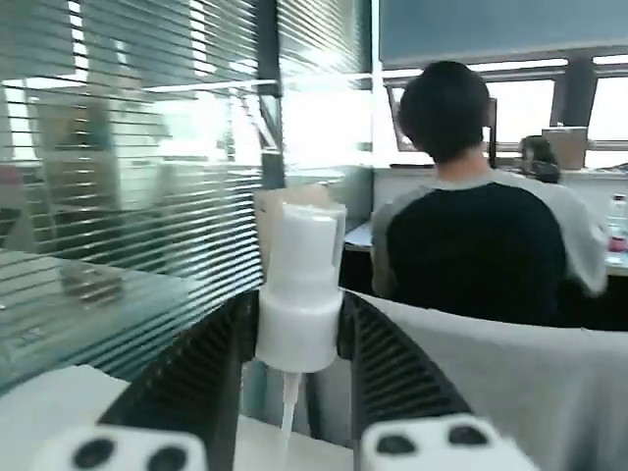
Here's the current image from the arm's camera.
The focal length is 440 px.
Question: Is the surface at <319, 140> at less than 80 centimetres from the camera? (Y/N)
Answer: N

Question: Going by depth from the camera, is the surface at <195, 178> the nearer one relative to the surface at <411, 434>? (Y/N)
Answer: N

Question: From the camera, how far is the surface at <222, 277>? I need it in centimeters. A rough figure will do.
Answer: Maybe 112 centimetres.

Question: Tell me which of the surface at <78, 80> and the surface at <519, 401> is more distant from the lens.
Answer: The surface at <78, 80> is farther.

